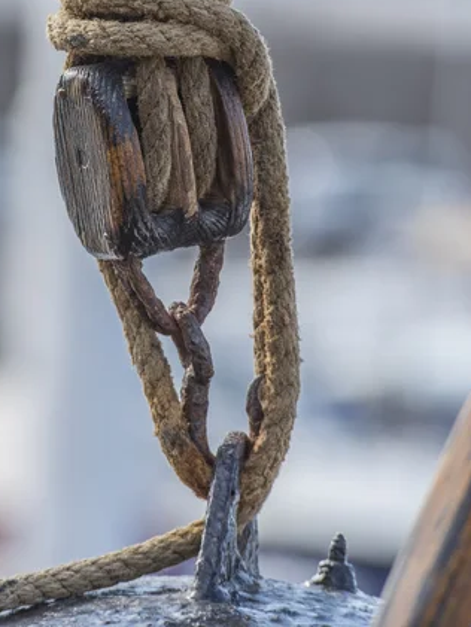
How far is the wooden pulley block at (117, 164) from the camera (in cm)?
217.0
